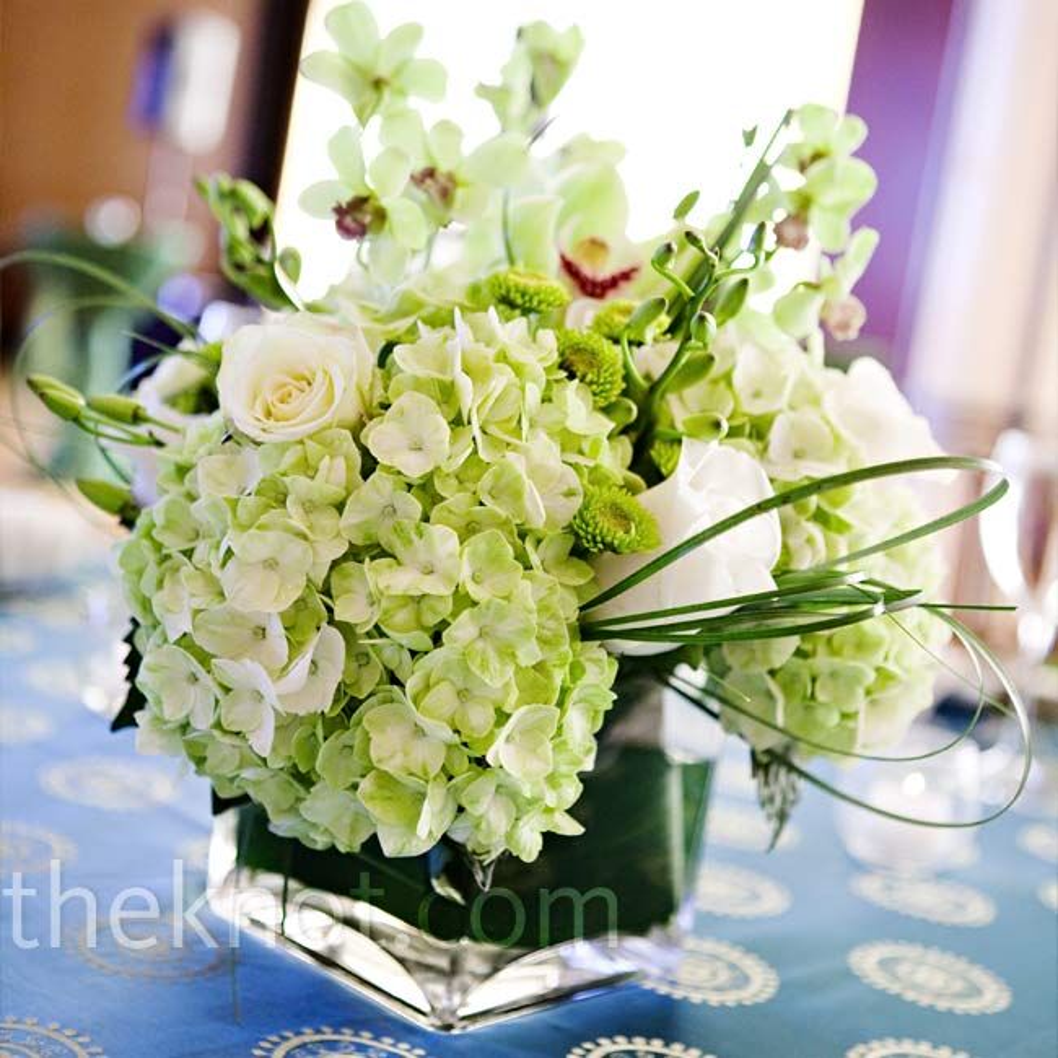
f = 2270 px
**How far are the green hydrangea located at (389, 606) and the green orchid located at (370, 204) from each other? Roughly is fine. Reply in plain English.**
Around 16 cm, point to point.

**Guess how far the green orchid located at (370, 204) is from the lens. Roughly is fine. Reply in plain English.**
It's about 78 cm away.

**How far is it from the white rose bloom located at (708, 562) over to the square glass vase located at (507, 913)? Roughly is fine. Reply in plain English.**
Around 15 cm, point to point.

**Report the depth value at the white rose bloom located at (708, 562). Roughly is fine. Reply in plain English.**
Around 72 cm.

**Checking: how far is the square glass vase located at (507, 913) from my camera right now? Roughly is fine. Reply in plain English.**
I'd say 77 cm.

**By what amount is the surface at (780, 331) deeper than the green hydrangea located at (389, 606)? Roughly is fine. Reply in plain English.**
Close to 13 cm.

